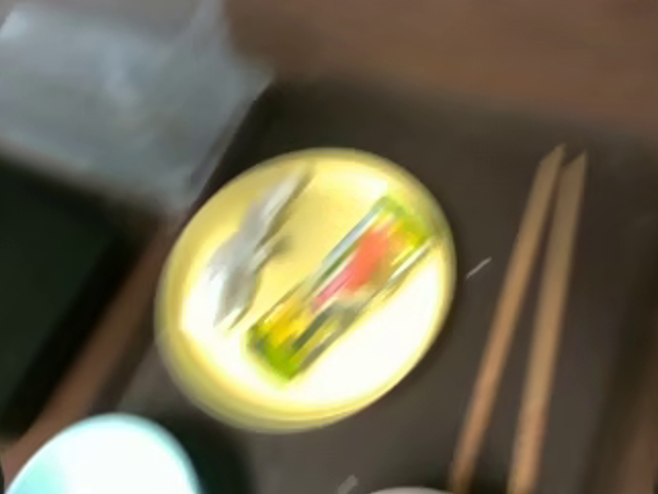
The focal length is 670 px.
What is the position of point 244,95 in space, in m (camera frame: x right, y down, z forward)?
(-0.066, -0.118, 0.516)

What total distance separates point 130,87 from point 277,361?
288 millimetres

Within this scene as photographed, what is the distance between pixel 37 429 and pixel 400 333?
0.808 ft

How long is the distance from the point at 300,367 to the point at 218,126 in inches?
8.01

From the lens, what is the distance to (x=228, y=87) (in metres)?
0.506

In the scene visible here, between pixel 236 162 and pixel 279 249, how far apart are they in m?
0.085

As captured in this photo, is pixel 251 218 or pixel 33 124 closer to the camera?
pixel 251 218

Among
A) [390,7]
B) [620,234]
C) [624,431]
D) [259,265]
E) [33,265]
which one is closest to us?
[624,431]

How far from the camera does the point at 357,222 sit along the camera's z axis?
0.449 m

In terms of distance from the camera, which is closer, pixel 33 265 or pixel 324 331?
pixel 324 331

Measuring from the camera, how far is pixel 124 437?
0.378 m

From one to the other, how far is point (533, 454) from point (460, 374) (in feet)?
0.191

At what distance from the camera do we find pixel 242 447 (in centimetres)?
39.8

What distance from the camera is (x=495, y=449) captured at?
36.6 cm

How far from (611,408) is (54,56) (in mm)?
537

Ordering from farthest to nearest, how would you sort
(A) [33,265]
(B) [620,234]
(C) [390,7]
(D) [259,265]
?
1. (C) [390,7]
2. (A) [33,265]
3. (D) [259,265]
4. (B) [620,234]

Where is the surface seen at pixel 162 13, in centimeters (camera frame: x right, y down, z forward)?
(-12.9, -18.1, 50.9)

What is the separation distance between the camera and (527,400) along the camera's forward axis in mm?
374

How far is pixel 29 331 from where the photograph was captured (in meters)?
0.469

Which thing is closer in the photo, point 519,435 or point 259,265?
point 519,435

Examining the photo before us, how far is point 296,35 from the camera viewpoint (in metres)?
0.550

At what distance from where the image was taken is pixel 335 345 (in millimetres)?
414

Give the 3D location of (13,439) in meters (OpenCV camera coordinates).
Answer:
(-0.206, 0.125, 0.428)
